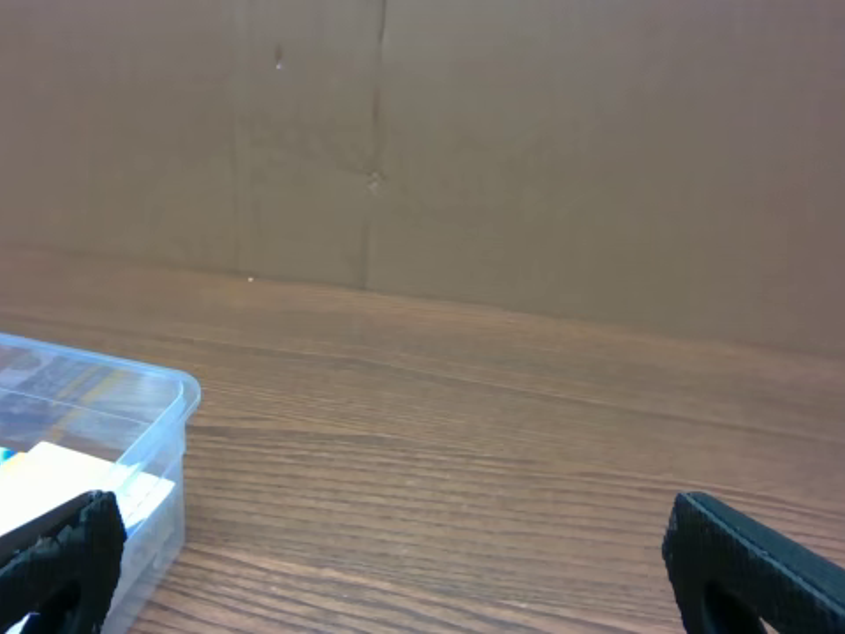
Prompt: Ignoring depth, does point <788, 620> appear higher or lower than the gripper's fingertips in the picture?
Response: Lower.

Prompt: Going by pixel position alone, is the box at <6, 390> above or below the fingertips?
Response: Above.

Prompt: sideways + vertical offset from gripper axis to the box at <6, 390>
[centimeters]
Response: Left: 21 centimeters / down: 10 centimeters.

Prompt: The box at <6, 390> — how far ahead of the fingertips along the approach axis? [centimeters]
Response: Around 19 centimeters.

